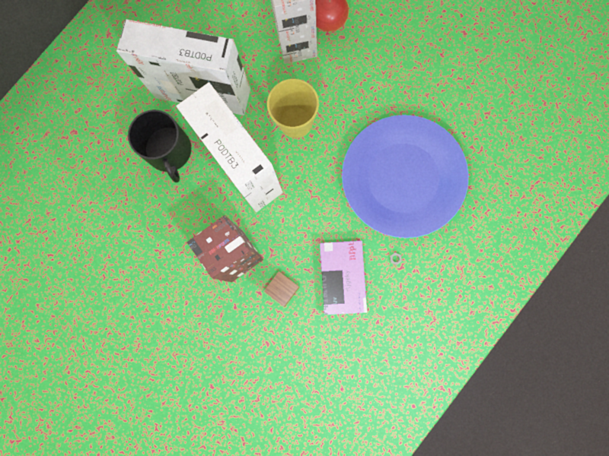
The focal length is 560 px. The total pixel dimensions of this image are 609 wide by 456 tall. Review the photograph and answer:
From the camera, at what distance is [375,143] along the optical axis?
1.024 meters

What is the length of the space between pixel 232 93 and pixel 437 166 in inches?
15.32

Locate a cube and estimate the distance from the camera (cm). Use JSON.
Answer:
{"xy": [282, 289], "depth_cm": 96.1}

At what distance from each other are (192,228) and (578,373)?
1287mm

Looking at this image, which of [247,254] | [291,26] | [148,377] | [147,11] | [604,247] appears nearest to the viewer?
[247,254]

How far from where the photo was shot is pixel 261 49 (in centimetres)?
106.7

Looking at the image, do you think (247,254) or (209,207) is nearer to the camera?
(247,254)

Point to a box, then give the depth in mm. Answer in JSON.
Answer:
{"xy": [231, 146], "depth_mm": 819}

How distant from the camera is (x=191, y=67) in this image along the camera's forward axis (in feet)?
2.829

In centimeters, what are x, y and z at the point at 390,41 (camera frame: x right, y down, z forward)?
(16.2, -35.4, 105.9)

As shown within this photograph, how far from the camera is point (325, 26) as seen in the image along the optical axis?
1.025 metres

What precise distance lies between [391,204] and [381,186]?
0.038 meters

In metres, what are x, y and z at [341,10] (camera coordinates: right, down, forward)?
(0.067, -0.394, 1.008)

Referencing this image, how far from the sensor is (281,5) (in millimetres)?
856

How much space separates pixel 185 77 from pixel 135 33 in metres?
0.099

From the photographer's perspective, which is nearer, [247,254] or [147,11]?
[247,254]

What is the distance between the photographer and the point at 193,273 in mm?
1015

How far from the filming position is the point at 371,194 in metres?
1.016

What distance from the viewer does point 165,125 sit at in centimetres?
103.8
